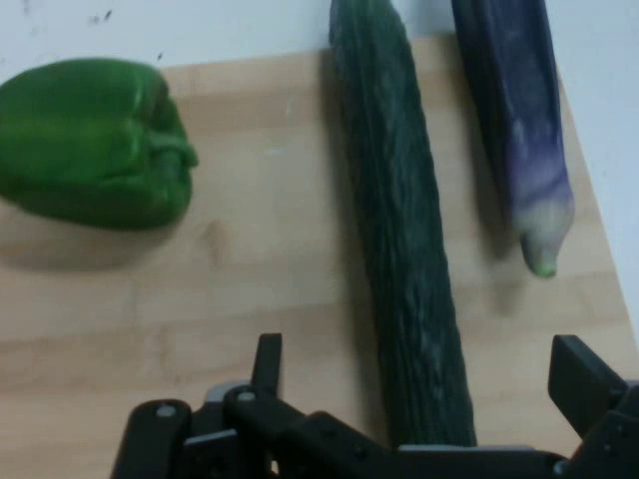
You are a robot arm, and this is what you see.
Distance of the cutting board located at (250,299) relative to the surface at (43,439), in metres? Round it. roughly 0.11 m
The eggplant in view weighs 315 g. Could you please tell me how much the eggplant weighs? The eggplant weighs 315 g.
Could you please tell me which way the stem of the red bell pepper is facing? The bell pepper is actually green rather than red, and its stem faces right.
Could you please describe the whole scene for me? A green bell pepper, a long dark green cucumber and a purple eggplant are laid out on a light wooden board, which rests on a white surface. The black jaws of a gripper are visible along the bottom of the view.
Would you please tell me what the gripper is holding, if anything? The gripper doesn't appear to be holding anything, as its jaws are open with a cucumber lying between them.
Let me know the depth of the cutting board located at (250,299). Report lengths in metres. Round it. About 0.29 m from the camera.
